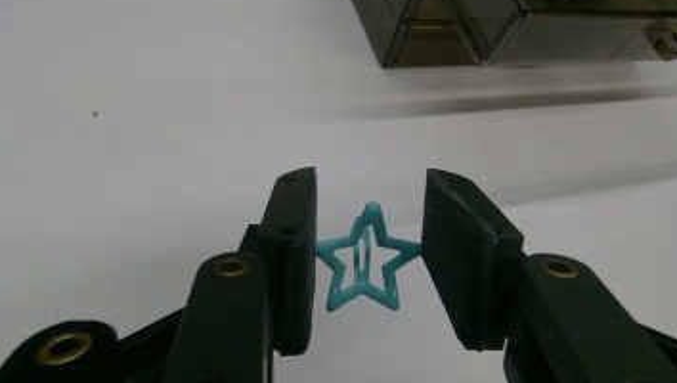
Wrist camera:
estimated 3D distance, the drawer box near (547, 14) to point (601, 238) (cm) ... 13.7
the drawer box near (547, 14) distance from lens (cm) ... 16.9
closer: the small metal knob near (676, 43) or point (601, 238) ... small metal knob near (676, 43)
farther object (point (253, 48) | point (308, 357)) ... point (253, 48)
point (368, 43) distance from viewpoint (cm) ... 28.9
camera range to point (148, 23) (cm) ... 25.9
